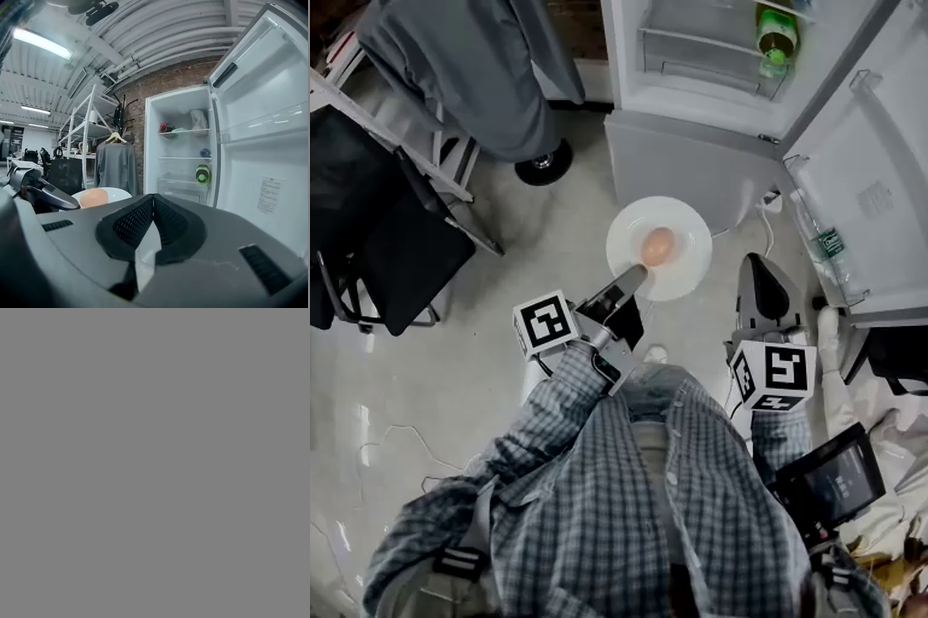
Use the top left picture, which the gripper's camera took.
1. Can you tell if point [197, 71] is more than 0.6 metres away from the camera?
Yes.
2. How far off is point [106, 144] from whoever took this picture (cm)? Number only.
88.9
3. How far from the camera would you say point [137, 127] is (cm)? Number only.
136.6
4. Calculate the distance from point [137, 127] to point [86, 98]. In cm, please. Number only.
88.5
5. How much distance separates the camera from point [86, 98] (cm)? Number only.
101.5
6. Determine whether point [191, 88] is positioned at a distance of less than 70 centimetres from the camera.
Yes.
